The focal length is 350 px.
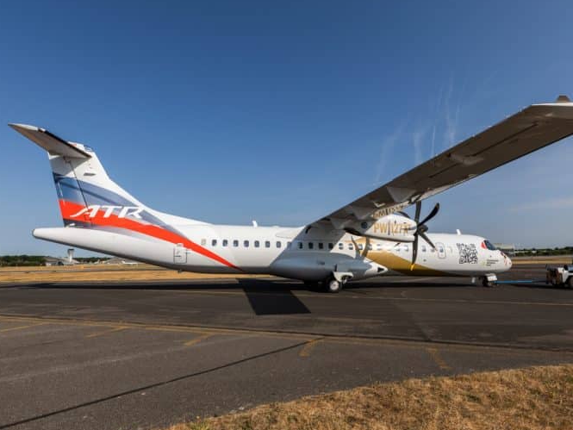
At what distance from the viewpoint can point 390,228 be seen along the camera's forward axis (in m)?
17.0

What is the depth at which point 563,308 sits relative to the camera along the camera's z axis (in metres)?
11.3

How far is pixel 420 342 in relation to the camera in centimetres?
693

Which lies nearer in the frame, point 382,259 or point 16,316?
point 16,316

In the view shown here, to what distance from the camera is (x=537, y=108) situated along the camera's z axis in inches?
294

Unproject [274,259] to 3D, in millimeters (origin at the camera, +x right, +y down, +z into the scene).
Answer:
(-588, 2257, 17491)

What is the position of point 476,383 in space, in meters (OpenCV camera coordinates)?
(2.42, 2.16, 4.37)

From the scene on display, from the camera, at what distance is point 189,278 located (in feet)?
94.8

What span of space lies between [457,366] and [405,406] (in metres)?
2.13

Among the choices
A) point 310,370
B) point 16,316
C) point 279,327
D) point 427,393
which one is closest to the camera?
point 427,393

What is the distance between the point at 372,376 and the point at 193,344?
145 inches

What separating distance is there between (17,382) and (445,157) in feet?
37.1

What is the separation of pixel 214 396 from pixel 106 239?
1377 centimetres

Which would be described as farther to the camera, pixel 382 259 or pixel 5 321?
pixel 382 259

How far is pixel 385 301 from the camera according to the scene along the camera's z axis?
13.7m

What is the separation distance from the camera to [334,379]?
15.8 ft

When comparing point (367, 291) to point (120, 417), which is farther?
point (367, 291)

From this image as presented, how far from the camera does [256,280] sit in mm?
25948

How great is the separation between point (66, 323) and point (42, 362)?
3.81 m

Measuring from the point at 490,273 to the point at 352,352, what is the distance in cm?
1761

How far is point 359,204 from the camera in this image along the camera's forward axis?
15.4 metres

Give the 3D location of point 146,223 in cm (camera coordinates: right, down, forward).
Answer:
(-649, 42, 1651)

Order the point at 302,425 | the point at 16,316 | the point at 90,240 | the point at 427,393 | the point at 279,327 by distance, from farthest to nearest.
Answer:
the point at 90,240 > the point at 16,316 > the point at 279,327 > the point at 427,393 > the point at 302,425
